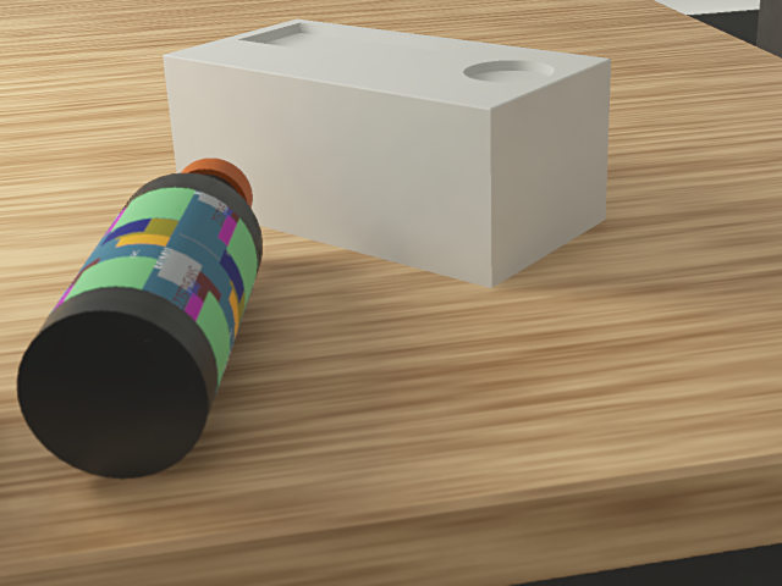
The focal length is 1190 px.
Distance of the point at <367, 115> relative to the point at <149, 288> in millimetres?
146 millimeters
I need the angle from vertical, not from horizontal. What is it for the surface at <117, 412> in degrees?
0 deg
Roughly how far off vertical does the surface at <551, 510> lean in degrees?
0 deg
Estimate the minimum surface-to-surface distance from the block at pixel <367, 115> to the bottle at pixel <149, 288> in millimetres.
24 millimeters
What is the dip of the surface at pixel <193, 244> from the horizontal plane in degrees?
34 deg
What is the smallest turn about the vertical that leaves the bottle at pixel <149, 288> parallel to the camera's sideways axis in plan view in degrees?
88 deg
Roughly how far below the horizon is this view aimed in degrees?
24 deg
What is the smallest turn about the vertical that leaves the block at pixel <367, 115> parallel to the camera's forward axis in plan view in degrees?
50 deg
